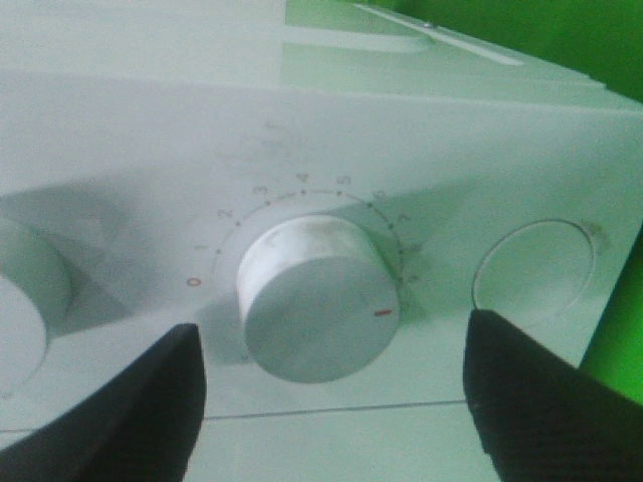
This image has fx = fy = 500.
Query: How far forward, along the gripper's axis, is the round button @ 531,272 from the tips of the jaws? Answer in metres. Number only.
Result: 0.019
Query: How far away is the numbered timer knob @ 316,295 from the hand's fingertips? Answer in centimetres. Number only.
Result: 2.0
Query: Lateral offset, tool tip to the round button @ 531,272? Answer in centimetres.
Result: right: 5.6
